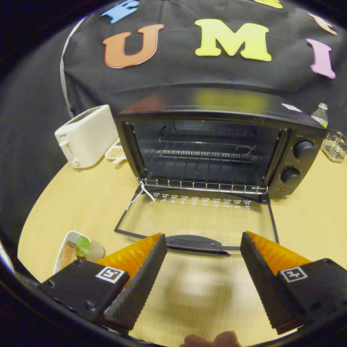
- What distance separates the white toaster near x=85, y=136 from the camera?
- Maybe 403 millimeters.
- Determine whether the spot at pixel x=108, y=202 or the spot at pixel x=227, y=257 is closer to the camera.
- Pretty sure it's the spot at pixel x=227, y=257.
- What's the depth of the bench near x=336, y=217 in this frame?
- That's 197 millimeters.
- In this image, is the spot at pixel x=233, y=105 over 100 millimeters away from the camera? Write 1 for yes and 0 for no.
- 1
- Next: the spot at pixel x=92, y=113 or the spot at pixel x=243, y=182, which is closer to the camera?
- The spot at pixel x=243, y=182 is nearer.
